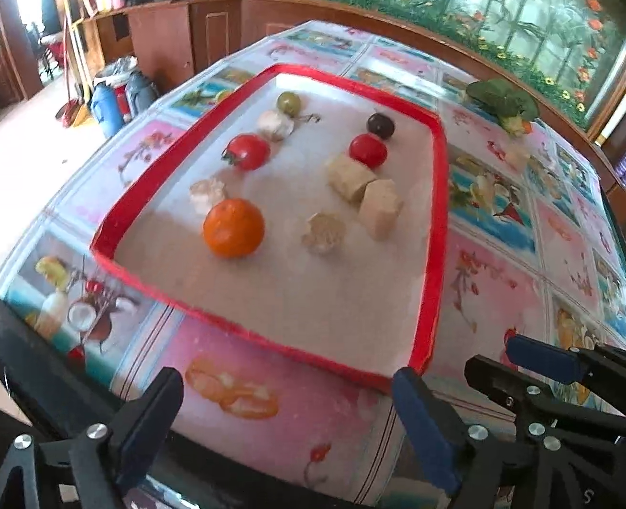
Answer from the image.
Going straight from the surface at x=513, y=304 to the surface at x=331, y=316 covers 164 mm.
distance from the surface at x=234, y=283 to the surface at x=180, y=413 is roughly 81 mm
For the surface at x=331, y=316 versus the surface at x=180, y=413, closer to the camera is the surface at x=180, y=413.
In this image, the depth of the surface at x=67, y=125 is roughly 1339 mm.
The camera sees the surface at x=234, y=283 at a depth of 169 mm.
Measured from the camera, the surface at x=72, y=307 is 142 mm away.
